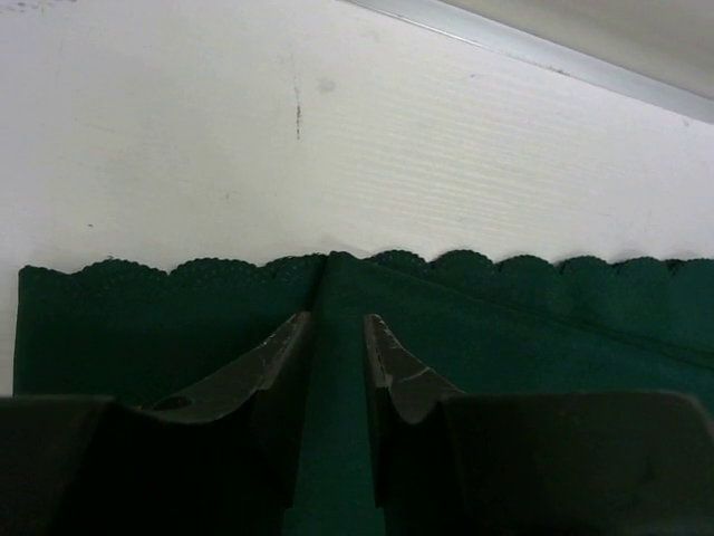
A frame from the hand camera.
fingers to the cloth at pixel 536,324 forward along the tool axis:
19 mm.
end effector lateral offset to the cloth at pixel 536,324:
Right by 82 mm.
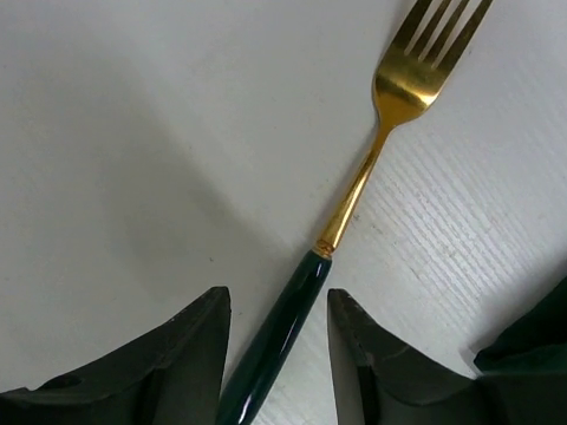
fingers to the gold fork at pixel 395,109 forward along the tool axis:
59 mm.
end effector lateral offset to the gold fork at pixel 395,109:
Right by 39 mm.
